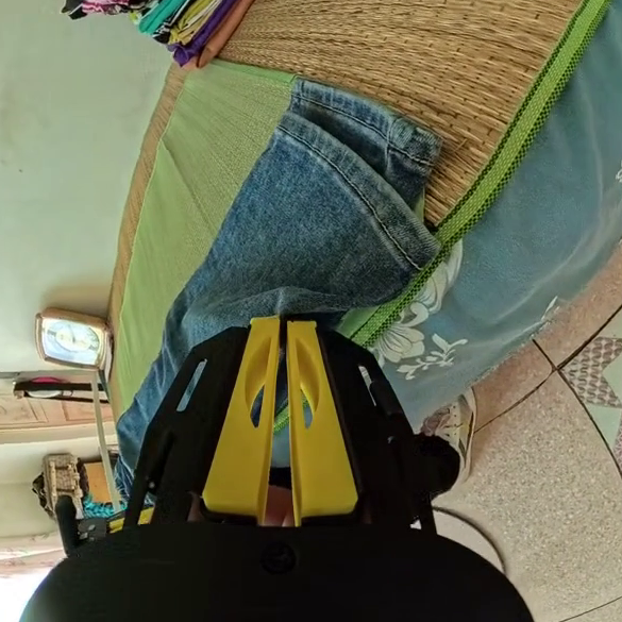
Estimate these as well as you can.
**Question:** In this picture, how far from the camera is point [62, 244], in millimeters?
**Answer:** 894 mm

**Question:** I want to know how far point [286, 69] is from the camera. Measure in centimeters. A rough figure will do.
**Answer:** 28 cm

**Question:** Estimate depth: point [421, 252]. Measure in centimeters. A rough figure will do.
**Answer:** 16 cm

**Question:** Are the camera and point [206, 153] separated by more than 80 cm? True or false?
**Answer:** false

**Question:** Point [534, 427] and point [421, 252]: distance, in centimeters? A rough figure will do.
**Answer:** 62 cm

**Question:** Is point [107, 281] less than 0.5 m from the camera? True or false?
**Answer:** false

